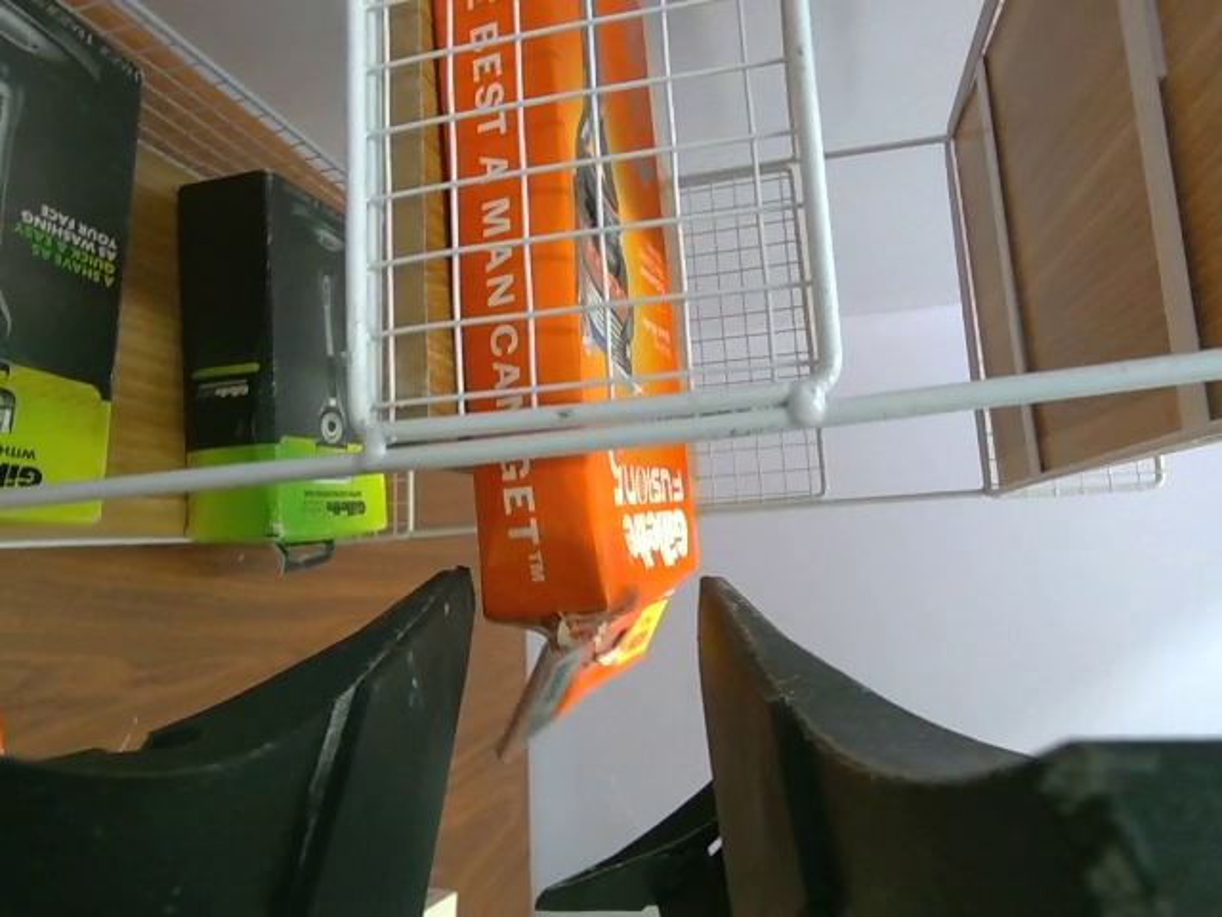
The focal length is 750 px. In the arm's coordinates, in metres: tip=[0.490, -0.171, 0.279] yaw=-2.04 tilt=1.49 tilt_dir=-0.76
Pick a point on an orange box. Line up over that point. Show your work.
Orange box: pixel (587, 535)
Going straight down, the gripper lands at: (582, 587)
Offset right in the picture ≈ -0.020 m
Offset up in the picture ≈ 0.003 m
Picture right, in the arm's axes = (cos(yaw), sin(yaw)) = (cos(-2.04), sin(-2.04)) = (-0.452, -0.892)
Picture up, in the arm's axes = (-sin(yaw), cos(yaw)) = (0.892, -0.452)
Move = offset right × picture right + offset up × picture up = -0.020 × (-0.452, -0.892) + 0.003 × (0.892, -0.452) = (0.012, 0.016) m
Goal = tip + move = (0.490, -0.171) + (0.012, 0.016) = (0.502, -0.155) m
Distance to move = √(0.012² + 0.016²) = 0.02000 m
Lined up before the move (within 0.02 m)? 0.02000 ≥ 0.02, so no
